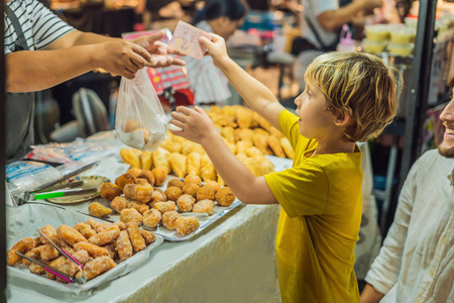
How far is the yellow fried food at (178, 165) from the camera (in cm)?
222.1
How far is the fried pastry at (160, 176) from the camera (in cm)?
208.6
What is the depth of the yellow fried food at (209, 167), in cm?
216.6
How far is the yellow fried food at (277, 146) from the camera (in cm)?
254.3
